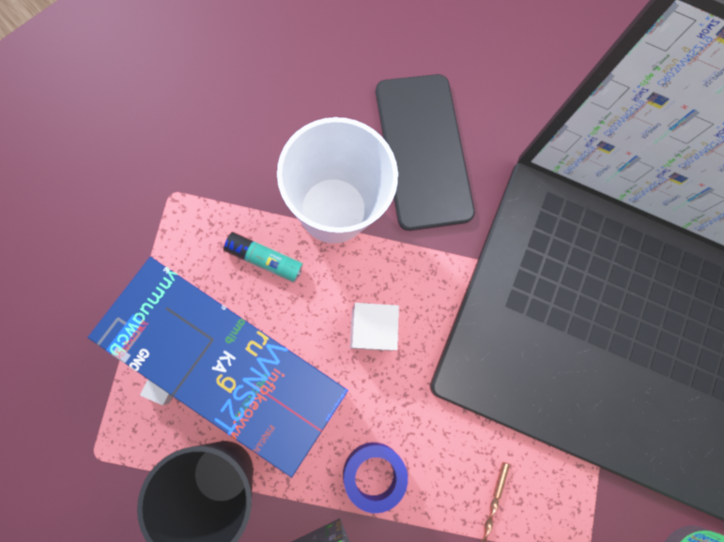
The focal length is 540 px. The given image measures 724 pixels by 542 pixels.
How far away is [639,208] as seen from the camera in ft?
1.56

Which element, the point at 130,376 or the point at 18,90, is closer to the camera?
the point at 130,376

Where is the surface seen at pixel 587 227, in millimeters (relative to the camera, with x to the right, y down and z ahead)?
(198, -38, 475)

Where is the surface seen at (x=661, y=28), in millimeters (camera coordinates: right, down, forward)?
(176, -142, 316)

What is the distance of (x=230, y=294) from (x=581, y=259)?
30.3 centimetres

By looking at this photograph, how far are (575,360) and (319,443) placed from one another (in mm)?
223

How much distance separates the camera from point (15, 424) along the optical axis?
1.374 ft

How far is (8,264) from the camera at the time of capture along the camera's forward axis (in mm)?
439

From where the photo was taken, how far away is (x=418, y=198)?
0.47m

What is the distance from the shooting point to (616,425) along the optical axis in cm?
44.7

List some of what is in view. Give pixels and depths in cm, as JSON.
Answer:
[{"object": "block", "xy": [374, 326], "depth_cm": 42.1}, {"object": "cup", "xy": [197, 497], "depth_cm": 40.6}, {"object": "box", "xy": [219, 366], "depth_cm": 34.0}]

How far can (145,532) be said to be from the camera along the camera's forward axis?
320 millimetres

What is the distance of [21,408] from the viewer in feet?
1.38

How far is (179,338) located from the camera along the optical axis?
34.1 centimetres

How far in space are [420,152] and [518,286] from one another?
0.15 m

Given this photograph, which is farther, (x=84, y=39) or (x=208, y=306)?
(x=84, y=39)

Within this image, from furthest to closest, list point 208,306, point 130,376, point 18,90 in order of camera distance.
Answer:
point 18,90
point 130,376
point 208,306

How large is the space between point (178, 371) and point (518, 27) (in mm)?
439
